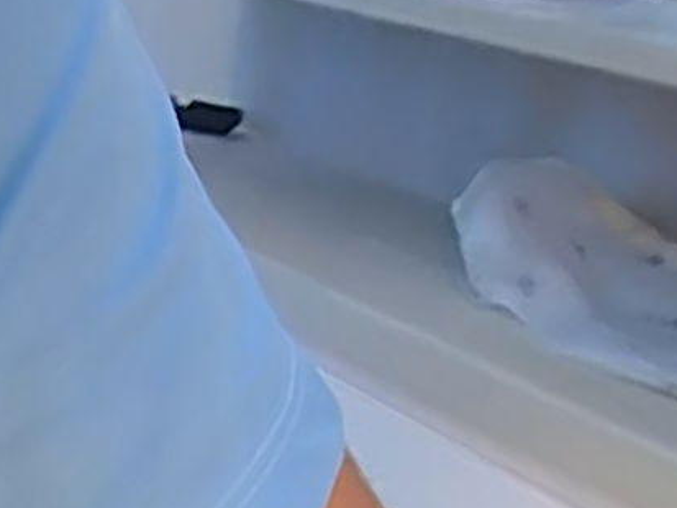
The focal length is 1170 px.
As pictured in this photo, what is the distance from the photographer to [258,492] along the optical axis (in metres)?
0.217

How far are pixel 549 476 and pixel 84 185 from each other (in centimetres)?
57.9

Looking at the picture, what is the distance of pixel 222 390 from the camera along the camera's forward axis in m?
0.217

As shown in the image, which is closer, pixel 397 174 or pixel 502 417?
pixel 502 417

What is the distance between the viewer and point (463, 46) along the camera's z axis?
0.739 m

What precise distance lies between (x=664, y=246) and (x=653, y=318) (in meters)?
0.088

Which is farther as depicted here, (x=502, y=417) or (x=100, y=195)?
(x=502, y=417)

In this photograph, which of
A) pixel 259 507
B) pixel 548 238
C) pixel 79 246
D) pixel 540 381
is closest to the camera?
pixel 79 246

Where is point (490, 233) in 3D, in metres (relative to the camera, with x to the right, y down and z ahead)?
(0.107, -0.014, 0.832)

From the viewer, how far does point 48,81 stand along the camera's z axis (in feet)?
0.616

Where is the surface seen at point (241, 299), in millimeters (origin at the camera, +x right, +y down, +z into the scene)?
(-19, 9, 225)

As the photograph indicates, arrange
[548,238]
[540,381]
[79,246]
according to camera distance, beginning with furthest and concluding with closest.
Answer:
[548,238], [540,381], [79,246]

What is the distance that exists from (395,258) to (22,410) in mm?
678

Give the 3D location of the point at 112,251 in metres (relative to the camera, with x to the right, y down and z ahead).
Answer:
(-0.039, 0.000, 0.201)

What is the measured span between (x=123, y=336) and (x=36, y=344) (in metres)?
0.016

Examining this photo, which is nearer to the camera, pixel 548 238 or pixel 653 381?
pixel 653 381

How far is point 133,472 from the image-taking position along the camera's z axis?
0.206 m

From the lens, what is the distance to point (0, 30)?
0.593 feet

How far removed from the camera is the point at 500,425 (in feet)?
2.451

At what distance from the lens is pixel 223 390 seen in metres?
0.218

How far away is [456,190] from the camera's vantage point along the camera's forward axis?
816mm

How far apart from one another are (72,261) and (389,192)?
0.680m
